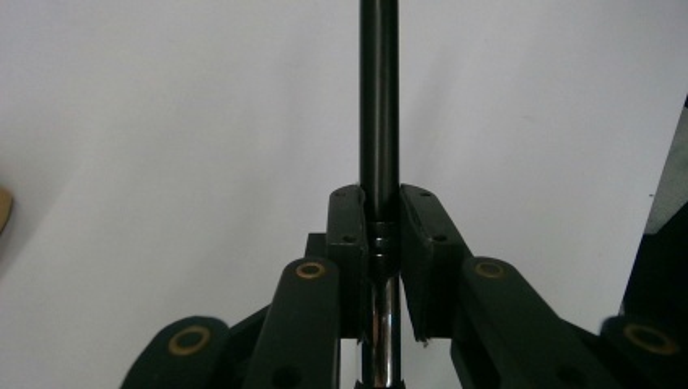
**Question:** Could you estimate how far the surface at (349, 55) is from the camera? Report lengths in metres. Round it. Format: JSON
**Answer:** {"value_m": 0.20}

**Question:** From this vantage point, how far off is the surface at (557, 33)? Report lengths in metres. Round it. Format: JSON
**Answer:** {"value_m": 0.20}

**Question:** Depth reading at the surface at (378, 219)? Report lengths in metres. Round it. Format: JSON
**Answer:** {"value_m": 0.09}

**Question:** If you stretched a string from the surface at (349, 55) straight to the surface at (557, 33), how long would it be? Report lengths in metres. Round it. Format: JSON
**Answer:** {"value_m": 0.12}

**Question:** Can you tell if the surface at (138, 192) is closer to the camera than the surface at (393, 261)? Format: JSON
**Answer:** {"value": false}

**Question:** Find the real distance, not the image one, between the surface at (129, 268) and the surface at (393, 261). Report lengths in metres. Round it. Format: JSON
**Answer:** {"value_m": 0.15}

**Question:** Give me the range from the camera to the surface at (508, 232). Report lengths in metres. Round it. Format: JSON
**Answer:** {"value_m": 0.18}

